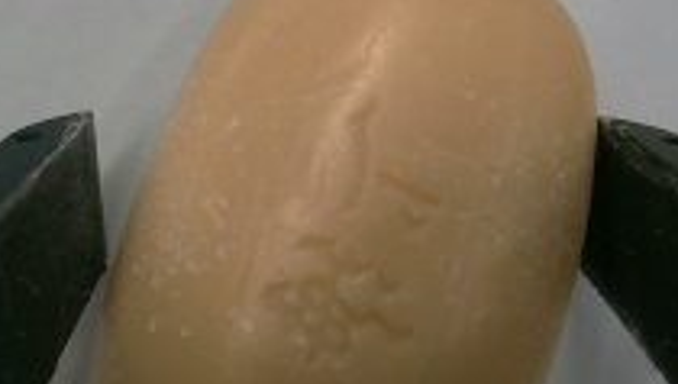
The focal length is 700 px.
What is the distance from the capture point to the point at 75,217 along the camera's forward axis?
0.086m

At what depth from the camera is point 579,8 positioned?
12.1cm

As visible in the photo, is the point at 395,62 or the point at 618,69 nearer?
the point at 395,62

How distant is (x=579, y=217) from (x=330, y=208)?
1.33 inches

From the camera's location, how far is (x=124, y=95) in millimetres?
111

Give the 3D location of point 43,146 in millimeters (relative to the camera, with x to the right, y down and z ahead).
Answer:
(-36, -5, 82)

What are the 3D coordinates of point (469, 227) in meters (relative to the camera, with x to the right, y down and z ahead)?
(0.014, 0.004, 0.079)

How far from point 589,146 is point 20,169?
0.069m

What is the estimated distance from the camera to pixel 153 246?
0.266 feet

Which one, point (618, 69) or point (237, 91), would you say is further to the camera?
point (618, 69)

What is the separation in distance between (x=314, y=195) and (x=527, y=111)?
1.09 inches

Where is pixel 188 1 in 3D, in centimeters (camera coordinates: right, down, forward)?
(-2.5, -3.2, 11.4)

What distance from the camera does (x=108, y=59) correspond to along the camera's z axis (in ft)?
0.366

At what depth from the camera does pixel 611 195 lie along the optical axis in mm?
92

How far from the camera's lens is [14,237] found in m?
0.071

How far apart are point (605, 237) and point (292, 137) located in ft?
0.148

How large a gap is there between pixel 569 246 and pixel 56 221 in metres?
0.062

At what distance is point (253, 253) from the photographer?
77 mm

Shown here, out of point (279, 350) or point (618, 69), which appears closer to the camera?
point (279, 350)

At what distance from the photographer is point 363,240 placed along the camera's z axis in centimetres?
7.6

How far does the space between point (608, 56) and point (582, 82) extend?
3.3 centimetres
